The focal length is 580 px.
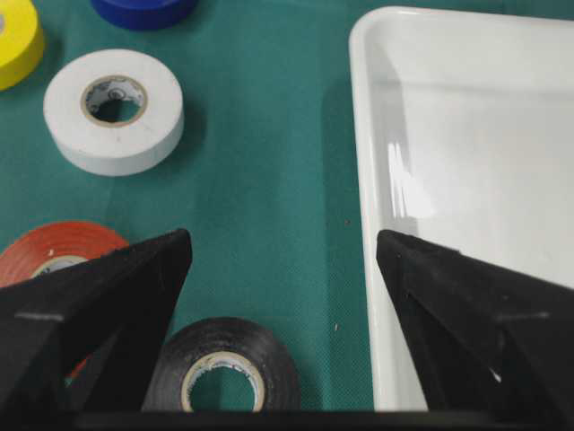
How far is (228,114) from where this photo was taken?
35.0cm

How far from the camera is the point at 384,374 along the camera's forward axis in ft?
0.809

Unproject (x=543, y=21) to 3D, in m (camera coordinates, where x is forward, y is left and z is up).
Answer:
(0.343, -0.154, 0.118)

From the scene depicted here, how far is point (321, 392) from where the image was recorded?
281mm

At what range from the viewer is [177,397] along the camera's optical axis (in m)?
0.255

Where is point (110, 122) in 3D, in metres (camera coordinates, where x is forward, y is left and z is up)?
(0.339, 0.100, 0.058)

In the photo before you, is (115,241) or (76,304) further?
(115,241)

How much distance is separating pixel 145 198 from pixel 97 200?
0.085 feet

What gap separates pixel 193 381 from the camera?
0.268m

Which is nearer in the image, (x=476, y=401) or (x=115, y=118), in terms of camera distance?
(x=476, y=401)

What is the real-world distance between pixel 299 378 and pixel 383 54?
0.662 ft

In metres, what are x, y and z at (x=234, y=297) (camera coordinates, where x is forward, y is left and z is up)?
(0.299, 0.025, -0.038)

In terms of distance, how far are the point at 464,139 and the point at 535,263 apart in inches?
3.40

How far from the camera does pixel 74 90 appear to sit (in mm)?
323

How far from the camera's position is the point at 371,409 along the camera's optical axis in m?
0.279

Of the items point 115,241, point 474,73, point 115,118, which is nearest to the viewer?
point 115,241

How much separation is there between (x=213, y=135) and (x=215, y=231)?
0.205 ft

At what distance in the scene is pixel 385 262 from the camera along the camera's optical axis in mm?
152

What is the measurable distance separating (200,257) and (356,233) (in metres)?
0.086

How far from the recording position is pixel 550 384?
7.7cm

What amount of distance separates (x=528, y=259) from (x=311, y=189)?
12.6 centimetres

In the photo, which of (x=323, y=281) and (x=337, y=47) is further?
(x=337, y=47)

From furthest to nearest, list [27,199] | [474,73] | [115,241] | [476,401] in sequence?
1. [474,73]
2. [27,199]
3. [115,241]
4. [476,401]
